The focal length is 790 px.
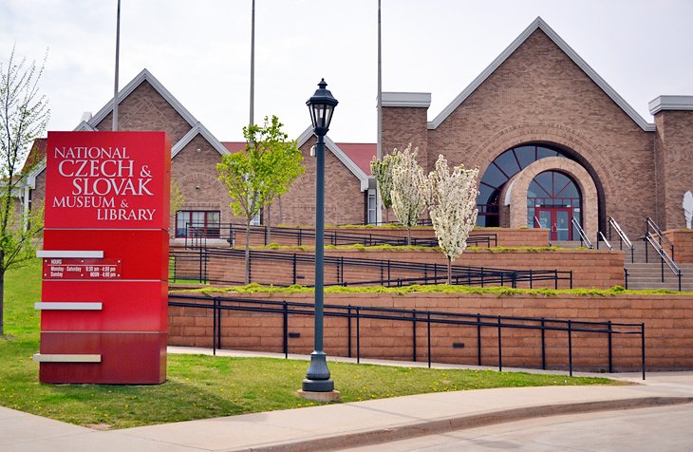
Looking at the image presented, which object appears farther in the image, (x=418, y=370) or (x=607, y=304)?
(x=607, y=304)

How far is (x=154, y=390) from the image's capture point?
11.4 m

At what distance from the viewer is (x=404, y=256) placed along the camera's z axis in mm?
26281

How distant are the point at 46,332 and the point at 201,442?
4.55 meters

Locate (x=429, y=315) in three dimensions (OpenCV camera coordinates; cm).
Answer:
(182, 197, 1722)

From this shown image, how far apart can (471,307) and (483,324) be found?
1.20 metres

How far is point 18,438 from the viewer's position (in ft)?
28.2

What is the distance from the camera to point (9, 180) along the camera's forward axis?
17672mm

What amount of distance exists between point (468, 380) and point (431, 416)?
385 centimetres

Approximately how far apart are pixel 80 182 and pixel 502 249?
17.2 m

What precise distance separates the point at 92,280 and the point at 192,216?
98.3ft

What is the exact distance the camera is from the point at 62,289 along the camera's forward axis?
39.3 ft

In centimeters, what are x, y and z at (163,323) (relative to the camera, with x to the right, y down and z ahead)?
(-285, 152, 1224)

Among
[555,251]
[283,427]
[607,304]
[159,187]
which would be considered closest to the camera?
[283,427]

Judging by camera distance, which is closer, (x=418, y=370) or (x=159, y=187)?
(x=159, y=187)

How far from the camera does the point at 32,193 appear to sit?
134 feet

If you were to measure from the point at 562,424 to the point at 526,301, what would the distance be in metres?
7.90

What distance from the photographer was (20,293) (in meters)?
24.2

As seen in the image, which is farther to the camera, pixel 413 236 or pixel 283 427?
pixel 413 236

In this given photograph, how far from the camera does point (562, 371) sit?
1769 centimetres

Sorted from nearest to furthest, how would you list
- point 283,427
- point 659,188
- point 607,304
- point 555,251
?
point 283,427
point 607,304
point 555,251
point 659,188

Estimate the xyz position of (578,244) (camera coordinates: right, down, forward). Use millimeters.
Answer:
(10477, 836, 35438)

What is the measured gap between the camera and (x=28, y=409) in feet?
33.7
